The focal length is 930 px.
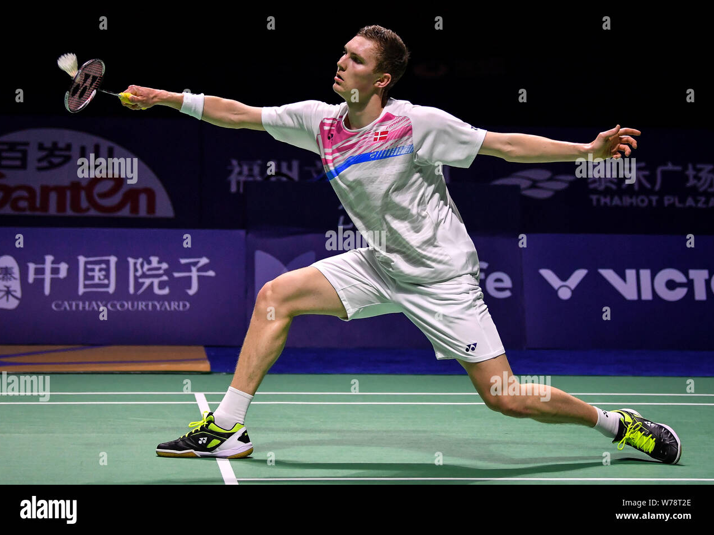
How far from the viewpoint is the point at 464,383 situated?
256 inches

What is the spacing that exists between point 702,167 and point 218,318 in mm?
6330

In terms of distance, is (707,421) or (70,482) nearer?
(70,482)

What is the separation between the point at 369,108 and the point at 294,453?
1.53m

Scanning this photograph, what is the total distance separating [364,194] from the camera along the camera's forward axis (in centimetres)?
374

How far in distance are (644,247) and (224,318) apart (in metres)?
3.91

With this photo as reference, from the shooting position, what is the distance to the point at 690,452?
4233 mm

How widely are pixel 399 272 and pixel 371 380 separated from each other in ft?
9.66

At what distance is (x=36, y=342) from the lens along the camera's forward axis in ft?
26.7

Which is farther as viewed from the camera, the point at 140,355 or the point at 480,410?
the point at 140,355

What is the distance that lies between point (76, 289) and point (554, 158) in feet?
18.6

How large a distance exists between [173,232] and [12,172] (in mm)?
2991

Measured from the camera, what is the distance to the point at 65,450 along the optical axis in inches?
158

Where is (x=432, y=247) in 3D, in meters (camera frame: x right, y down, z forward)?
(0.30, -0.08, 3.75)

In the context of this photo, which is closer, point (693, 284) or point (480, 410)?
point (480, 410)

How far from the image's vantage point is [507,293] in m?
8.32

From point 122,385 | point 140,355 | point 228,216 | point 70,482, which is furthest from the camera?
point 228,216

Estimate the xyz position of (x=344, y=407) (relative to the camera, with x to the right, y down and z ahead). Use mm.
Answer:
(-75, 820, 5437)

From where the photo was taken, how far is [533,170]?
11.2 metres

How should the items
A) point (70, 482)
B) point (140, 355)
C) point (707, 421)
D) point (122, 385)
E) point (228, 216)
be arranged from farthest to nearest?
1. point (228, 216)
2. point (140, 355)
3. point (122, 385)
4. point (707, 421)
5. point (70, 482)

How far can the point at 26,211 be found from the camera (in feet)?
34.0

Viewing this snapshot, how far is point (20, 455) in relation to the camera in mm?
3885

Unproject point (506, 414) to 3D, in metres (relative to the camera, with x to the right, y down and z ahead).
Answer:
(0.59, 0.59, 3.70)
